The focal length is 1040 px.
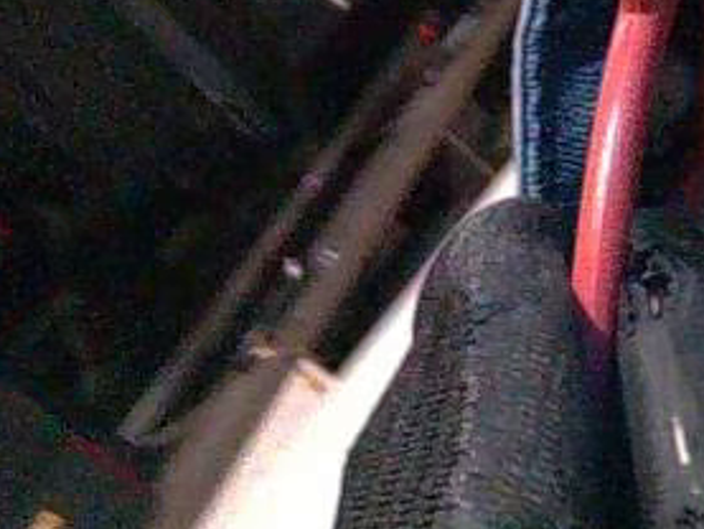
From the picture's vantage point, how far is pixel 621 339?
2.89 inches

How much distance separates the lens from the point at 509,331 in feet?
0.227

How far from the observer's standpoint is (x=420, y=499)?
0.201 feet

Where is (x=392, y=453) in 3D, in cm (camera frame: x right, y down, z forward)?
(0.3, 1.2, 6.6)

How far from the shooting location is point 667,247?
7.8 cm

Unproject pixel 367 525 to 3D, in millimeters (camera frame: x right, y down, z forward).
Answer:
(1, 15, 63)

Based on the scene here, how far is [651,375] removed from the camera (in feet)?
0.221

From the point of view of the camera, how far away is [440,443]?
0.063m

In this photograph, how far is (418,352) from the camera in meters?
0.073

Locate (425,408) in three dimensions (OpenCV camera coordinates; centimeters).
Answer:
(0.5, 0.9, 6.6)

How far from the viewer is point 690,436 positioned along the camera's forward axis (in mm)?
62

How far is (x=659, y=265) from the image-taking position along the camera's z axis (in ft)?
0.250
